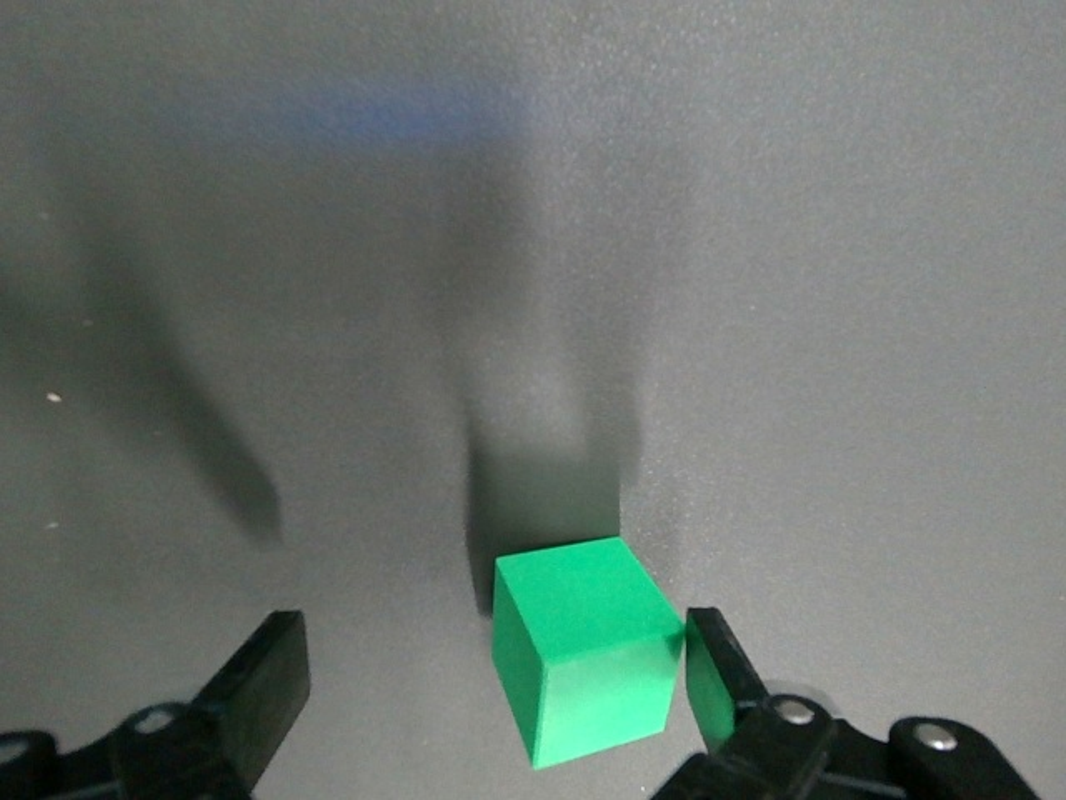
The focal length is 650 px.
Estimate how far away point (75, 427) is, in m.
0.136
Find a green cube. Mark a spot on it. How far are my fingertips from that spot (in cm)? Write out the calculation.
Where the fingertips would meet: pixel (497, 651), depth: about 16.4 cm
Green cube: pixel (582, 649), depth: about 13.6 cm
Forward = object depth - fingertip depth = 13.6 - 16.4 = -2.8 cm
Right of the fingertips: about 2.0 cm
Down from the fingertips: about -1.1 cm
Straight-line distance = sqrt(forward^2 + right^2 + down^2) = sqrt((-2.8)^2 + 2.0^2 + (-1.1)^2) = 3.6 cm
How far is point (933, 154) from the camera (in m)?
0.129
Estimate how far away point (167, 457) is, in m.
0.142
